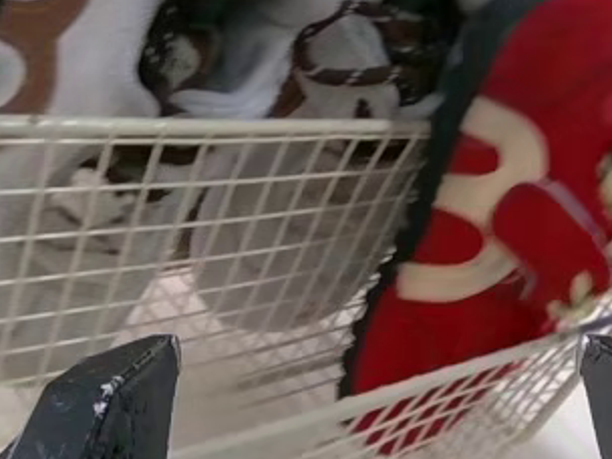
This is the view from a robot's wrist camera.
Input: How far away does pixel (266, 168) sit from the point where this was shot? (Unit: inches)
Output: Pixel (266, 168) sits about 8.8 inches away.
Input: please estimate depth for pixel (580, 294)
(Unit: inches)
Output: Maybe 8.9 inches.
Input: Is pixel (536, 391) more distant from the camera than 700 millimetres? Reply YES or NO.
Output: NO.
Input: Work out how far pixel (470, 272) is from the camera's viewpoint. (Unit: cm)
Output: Somewhere near 23.7 centimetres.
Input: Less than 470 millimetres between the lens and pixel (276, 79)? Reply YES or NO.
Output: YES.
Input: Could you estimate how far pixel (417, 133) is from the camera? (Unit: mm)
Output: It's 240 millimetres away.
